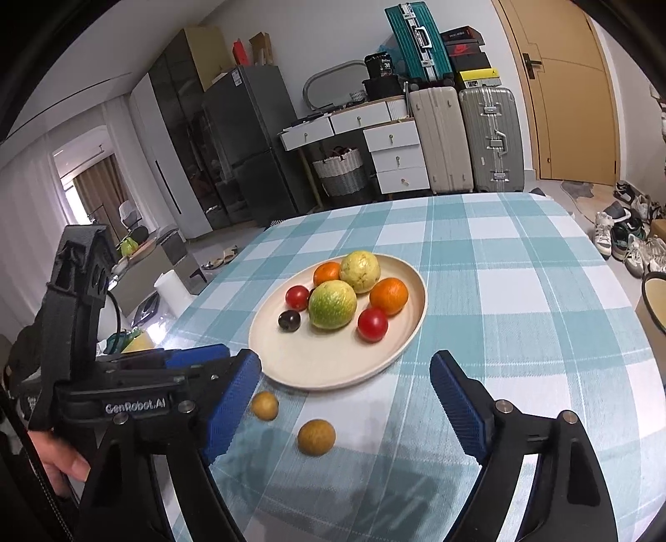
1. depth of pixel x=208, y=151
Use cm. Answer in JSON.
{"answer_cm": 228.5}
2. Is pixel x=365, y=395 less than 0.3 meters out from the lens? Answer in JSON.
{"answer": true}
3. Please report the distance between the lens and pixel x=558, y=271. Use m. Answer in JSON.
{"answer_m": 0.237}
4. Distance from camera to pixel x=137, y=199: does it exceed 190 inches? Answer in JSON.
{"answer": false}
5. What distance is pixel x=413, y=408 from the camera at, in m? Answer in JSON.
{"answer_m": 0.187}
